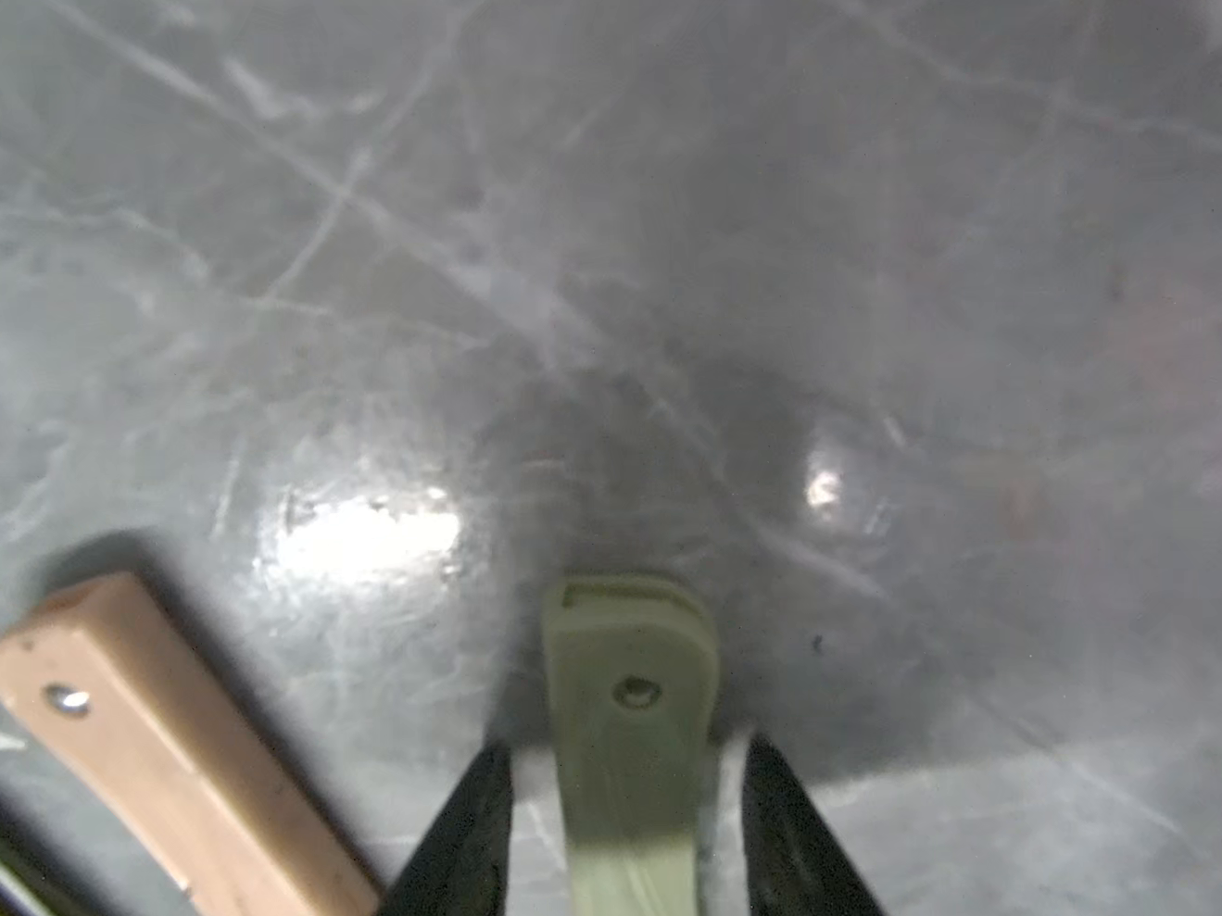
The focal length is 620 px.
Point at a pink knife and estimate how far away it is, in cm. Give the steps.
Position in the image: (173, 753)
Opposite edges: (132, 834), (255, 726)
Apparent size = sqrt((255 - 132)^2 + (834 - 726)^2) = 164 px
Actual size ≈ 2.3 cm
Distance from the camera = focal length * actual size / apparent size = 620 * 2.3 / 164 = 8.7 cm
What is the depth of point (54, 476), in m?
0.077
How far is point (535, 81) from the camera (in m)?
0.060
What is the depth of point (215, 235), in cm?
6.6
